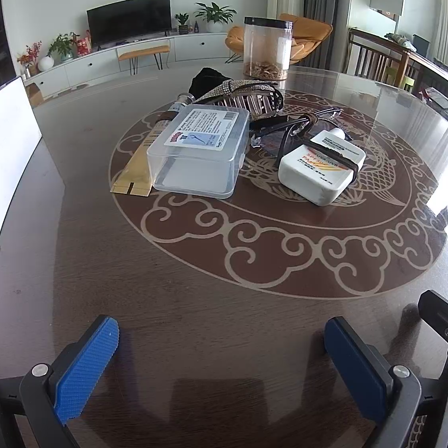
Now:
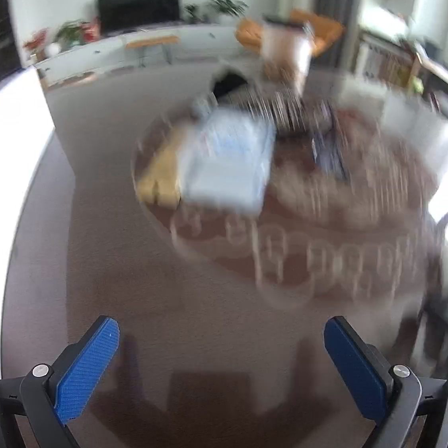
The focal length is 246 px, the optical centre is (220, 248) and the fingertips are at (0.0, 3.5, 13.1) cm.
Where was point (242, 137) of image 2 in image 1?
[215, 132]
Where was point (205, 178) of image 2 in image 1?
[176, 174]
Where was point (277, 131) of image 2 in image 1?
[251, 124]
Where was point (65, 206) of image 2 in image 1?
[52, 211]
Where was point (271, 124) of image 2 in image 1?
[246, 118]
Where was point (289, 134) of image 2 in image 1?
[266, 128]
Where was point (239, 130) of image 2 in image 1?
[212, 125]
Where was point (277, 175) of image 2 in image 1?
[254, 170]
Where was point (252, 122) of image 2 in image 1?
[227, 117]
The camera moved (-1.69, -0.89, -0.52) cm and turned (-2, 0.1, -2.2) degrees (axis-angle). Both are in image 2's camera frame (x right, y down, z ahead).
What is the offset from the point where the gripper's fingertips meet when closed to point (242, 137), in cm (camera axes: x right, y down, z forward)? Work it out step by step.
Same point in image 1: (215, 132)
Lens distortion: too large to triangulate
Depth by eye ≈ 16.5 cm
Right of the camera ≈ 1.6 cm
Down from the camera ≈ -8.0 cm
Offset = (right, down, depth) - fingertips = (1.6, -8.0, 16.5) - (0.0, 3.5, 13.1) = (1.6, -11.5, 3.4) cm
Between the fingers? no
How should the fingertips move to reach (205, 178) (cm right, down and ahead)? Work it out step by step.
Same point in image 1: (176, 174)
Lens distortion: small
Without the rotation = (176, 174) rotated by (2, -0.1, 2.2) degrees = (178, 163)
Shift in x = 178 - 205 = -27 px
Pixels from centre = 178 - 220 = -42 px
Depth = (focal length * move right - pixels from centre * move ahead) / shift = (246 * (-1.69) - (-42) * (-0.52)) / (-27) = (-415.74 - 21.84) / (-27) = -437.58 / (-27) = 16.2 cm
Right of the camera = (x - centre x) * depth / focal length = (205 - 220) * 16.2 / 246 = -1.0 cm
Down from the camera = (y - centre y) * depth / focal length = (178 - 248) * 16.2 / 246 = -4.6 cm
Offset = (right, down, depth) - fingertips = (-1.0, -4.6, 16.2) - (0.0, 3.5, 13.1) = (-1.0, -8.1, 3.1) cm
Between the fingers? no
